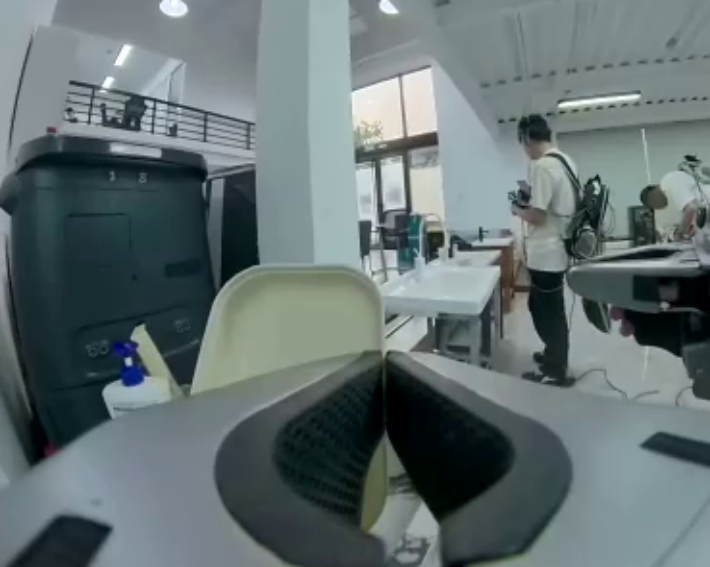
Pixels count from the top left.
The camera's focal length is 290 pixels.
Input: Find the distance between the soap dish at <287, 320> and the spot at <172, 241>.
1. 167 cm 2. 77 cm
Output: 2
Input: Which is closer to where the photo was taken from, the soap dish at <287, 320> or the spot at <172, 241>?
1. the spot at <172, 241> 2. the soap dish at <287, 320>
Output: 2
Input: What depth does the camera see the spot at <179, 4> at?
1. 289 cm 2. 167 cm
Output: 1
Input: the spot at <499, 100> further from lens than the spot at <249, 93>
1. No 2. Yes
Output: 1
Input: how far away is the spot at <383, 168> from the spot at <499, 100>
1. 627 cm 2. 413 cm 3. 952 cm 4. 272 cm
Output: 4
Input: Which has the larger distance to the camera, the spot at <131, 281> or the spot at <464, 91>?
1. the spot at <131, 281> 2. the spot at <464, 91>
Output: 2
